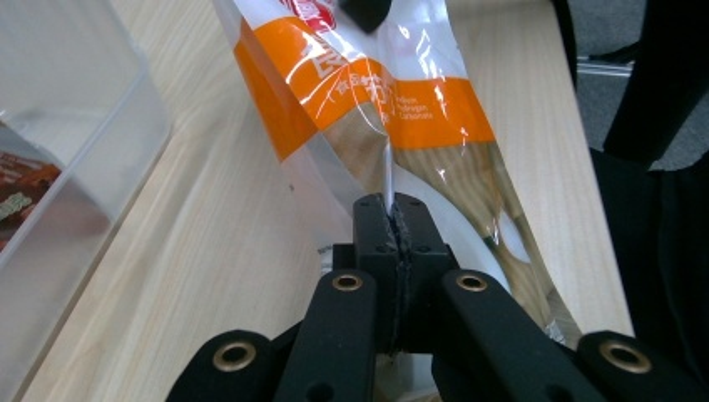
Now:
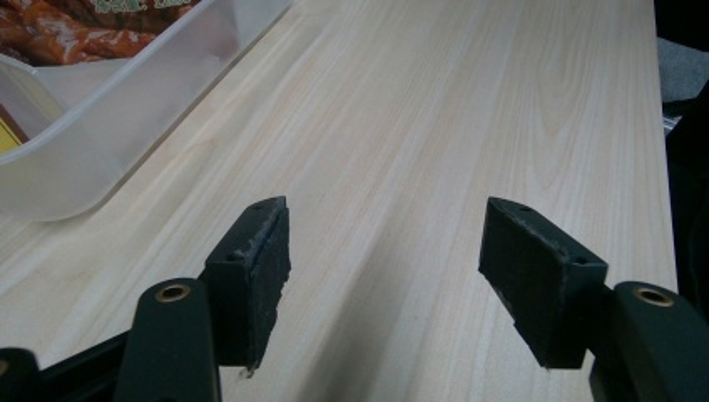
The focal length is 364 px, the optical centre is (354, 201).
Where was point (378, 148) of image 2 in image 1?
[286, 294]
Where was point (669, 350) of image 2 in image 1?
on the gripper
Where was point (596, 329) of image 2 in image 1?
on the gripper
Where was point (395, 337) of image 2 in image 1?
out of view
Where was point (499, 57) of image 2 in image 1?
hidden
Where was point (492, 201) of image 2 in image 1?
on the gripper
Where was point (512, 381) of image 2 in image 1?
out of view
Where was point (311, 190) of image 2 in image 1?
hidden
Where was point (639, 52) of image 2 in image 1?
[550, 74]
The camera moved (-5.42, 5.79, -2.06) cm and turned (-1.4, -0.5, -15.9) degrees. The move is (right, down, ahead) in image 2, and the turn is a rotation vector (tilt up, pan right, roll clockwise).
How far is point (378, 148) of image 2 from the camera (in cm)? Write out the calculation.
In image 1: (286, 294)
Lens distortion: small
Without the rotation = (286, 294) rotated by (1.4, 0.5, 15.9) degrees = (268, 263)
Shift in y = 263 - 148 = 115 px
Pixels from centre = 263 - 201 = 62 px
Depth = (focal length · move down - pixels from centre · move ahead) / shift = (364 · 5.79 - 62 · (-2.06)) / 115 = (2107.56 - (-127.72)) / 115 = 2235.28 / 115 = 19.4 cm
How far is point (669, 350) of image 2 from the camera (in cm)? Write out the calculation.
In image 1: it moves with the camera, so can't triangulate
Depth by eye ≈ 5.3 cm
